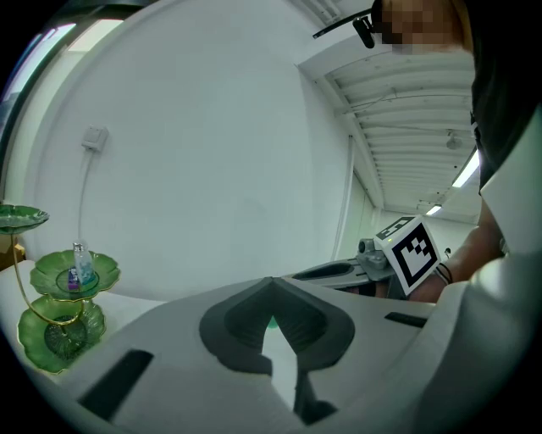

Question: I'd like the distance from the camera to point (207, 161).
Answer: Around 19.0 inches.

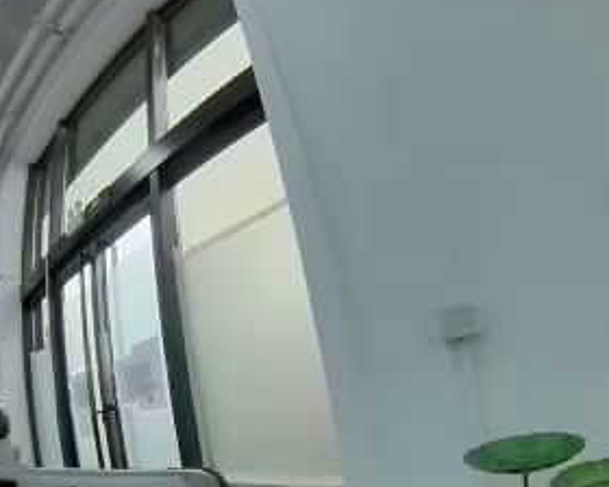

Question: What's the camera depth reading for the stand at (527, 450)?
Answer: Roughly 15.2 inches from the viewpoint.

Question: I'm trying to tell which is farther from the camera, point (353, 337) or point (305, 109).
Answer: That's point (305, 109).

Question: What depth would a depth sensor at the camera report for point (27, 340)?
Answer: Roughly 110.4 inches.

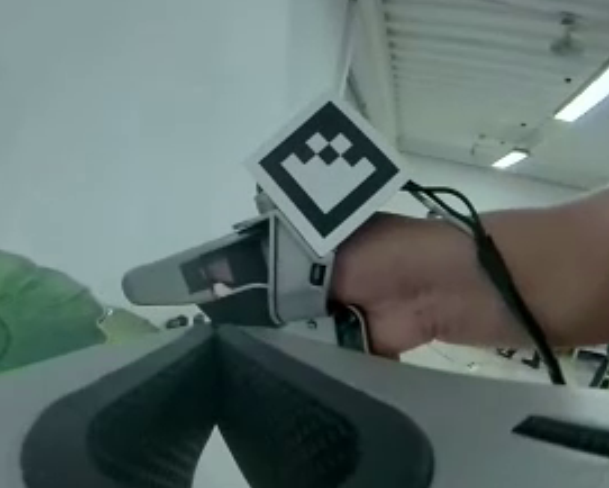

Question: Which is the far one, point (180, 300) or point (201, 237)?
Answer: Point (201, 237) is farther.

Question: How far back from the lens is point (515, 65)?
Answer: Close to 102.1 inches.

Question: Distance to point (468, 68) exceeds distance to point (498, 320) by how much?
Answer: Looks like 106.0 inches.

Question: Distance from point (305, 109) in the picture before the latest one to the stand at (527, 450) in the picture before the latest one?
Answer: I get 45.4 inches.

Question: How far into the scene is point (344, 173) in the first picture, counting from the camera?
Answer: That's 53.9 inches.

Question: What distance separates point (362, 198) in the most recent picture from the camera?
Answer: Roughly 6.5 inches.

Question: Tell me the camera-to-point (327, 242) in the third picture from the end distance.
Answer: Maybe 49.3 inches.

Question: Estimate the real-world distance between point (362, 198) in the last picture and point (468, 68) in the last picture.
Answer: Just about 136.3 inches.

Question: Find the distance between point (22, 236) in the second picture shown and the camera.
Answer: I'd say 131.6 inches.

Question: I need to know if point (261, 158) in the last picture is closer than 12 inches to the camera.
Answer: yes

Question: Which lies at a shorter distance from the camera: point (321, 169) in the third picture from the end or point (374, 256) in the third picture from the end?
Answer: point (374, 256) in the third picture from the end

